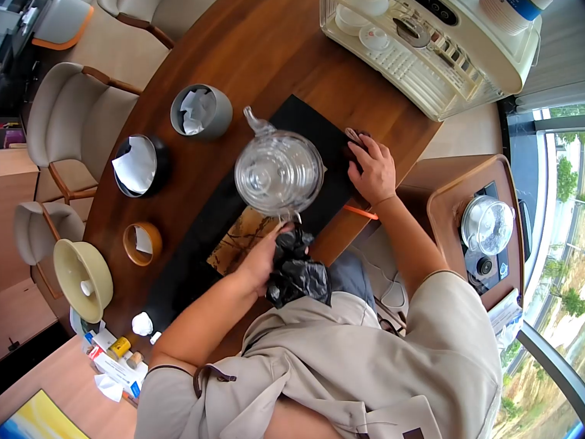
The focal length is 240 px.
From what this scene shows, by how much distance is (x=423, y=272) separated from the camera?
348 mm

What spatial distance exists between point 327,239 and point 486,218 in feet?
1.516

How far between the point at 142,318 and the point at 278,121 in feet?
2.541

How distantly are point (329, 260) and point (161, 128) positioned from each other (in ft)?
1.982

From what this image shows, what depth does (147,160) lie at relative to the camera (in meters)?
0.598

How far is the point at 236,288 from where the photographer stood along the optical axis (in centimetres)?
32.1

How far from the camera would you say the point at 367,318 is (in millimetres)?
480

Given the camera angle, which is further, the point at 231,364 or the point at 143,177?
the point at 143,177

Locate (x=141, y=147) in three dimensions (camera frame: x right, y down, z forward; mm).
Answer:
(-450, -213, 581)

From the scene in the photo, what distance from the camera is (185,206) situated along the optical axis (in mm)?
599

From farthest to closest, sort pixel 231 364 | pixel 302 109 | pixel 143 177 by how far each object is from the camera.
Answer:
pixel 143 177
pixel 302 109
pixel 231 364

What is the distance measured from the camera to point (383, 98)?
501 mm

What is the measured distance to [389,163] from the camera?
0.456 metres

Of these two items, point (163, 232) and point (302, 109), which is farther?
point (163, 232)

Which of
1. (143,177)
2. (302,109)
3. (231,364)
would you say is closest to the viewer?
(231,364)

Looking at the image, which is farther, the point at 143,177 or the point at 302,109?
the point at 143,177

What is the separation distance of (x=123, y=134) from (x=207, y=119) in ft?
1.142

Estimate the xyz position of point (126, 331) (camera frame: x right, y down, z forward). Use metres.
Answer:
(-0.753, 0.515, 0.797)

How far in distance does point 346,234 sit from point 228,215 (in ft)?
0.979

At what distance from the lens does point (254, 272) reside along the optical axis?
0.323 m

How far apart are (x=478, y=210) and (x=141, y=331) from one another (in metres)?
1.133

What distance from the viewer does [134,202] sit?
24.91 inches

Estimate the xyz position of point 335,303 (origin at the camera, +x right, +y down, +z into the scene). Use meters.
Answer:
(0.096, 0.186, 0.497)
